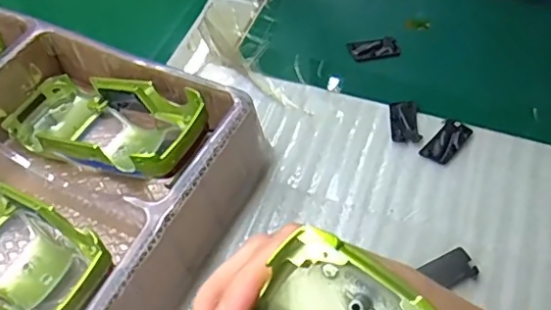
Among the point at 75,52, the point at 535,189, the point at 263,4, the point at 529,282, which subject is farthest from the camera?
the point at 263,4

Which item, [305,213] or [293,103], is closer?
[305,213]

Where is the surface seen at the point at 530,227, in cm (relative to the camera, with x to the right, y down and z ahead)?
(13.7, 3.9, 30.2)

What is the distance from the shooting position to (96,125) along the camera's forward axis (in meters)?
0.358

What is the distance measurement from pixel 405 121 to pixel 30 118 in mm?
233

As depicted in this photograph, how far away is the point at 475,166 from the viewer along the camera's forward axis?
325 millimetres

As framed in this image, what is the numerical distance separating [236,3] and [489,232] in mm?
244

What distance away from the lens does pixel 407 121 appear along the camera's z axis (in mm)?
345

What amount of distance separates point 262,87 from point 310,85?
3.2cm

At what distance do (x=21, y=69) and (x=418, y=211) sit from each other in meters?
0.250

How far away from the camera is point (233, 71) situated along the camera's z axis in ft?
1.254

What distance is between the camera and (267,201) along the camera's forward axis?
319 mm

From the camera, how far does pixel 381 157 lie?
1.086 ft

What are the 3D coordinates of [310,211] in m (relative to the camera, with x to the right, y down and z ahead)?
(0.019, 0.031, 0.315)

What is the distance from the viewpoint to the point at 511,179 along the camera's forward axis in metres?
0.322

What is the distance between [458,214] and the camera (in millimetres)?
309

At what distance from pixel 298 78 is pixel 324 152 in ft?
0.216

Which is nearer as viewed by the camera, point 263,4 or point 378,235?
point 378,235

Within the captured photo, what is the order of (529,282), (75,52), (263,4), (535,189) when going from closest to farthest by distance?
(529,282) < (535,189) < (75,52) < (263,4)

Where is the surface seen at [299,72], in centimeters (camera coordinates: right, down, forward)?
(1.6, -5.6, 38.2)

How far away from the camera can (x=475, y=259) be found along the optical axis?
0.292 m

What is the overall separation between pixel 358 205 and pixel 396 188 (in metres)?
0.024

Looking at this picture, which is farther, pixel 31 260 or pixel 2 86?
pixel 2 86
